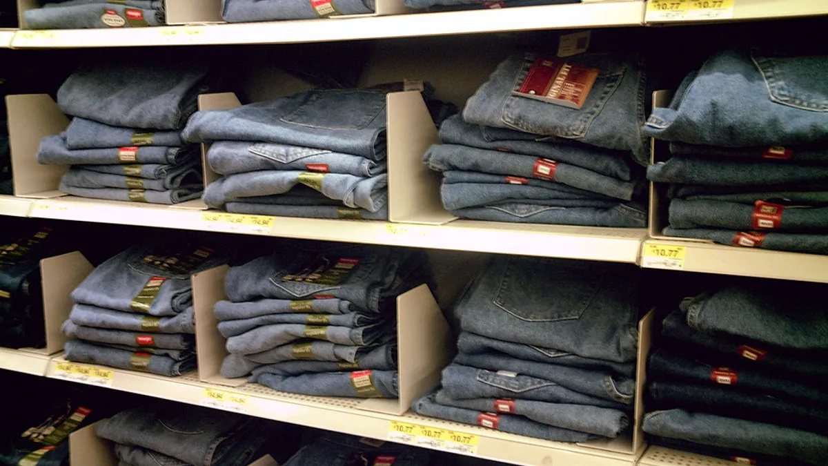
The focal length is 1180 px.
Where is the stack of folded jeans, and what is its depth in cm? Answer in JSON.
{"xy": [298, 155], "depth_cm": 171.6}
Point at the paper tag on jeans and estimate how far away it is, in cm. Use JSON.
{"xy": [558, 82], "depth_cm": 162.4}
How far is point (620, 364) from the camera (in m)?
1.609
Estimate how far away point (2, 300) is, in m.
2.029
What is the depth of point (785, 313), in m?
1.480
